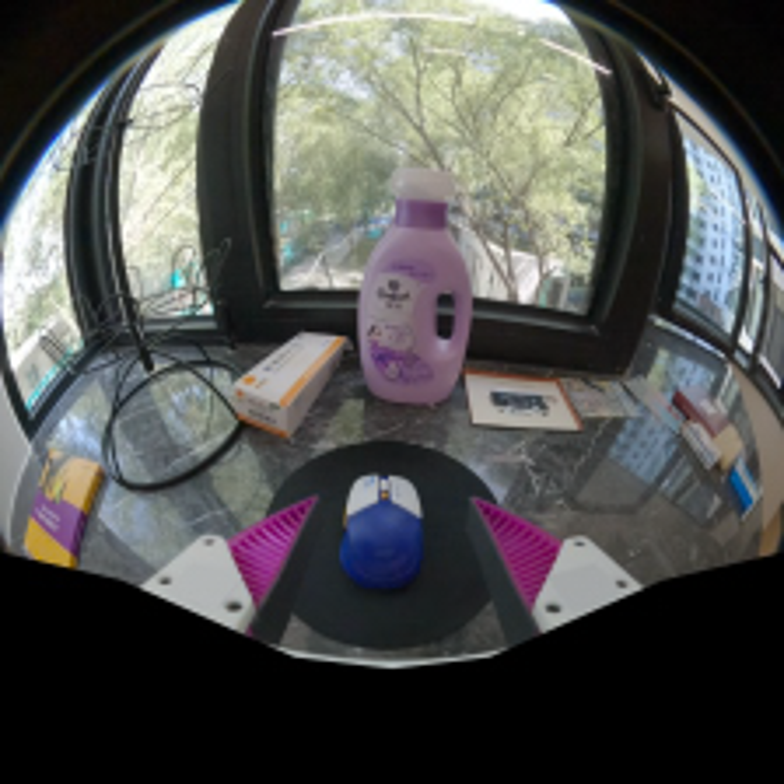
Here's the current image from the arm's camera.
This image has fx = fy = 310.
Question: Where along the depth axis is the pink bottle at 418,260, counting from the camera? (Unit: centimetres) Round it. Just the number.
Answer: 28

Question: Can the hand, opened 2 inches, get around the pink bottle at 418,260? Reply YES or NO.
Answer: NO

